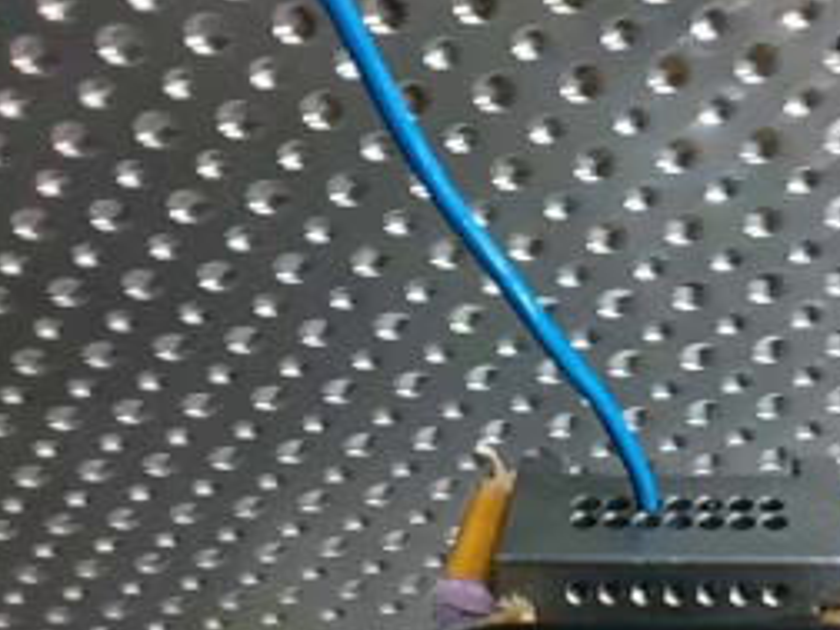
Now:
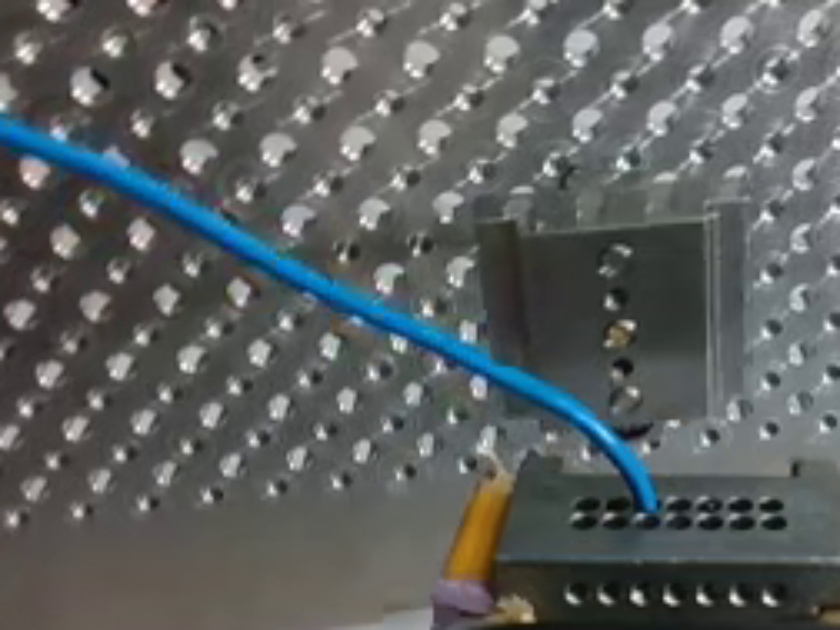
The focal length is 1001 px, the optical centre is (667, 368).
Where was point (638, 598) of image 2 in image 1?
moved
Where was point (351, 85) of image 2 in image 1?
out of view
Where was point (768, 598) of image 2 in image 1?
moved
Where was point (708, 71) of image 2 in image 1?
out of view
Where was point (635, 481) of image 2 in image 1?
on the gripper
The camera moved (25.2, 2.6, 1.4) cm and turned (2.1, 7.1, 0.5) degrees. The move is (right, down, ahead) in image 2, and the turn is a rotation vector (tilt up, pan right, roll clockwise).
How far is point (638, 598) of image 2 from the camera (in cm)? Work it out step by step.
Match in image 1: it moved, so can't triangulate
Depth ≈ 11.1 cm
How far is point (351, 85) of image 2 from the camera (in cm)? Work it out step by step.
Match in image 1: out of view, so can't triangulate
Depth ≈ 25.3 cm
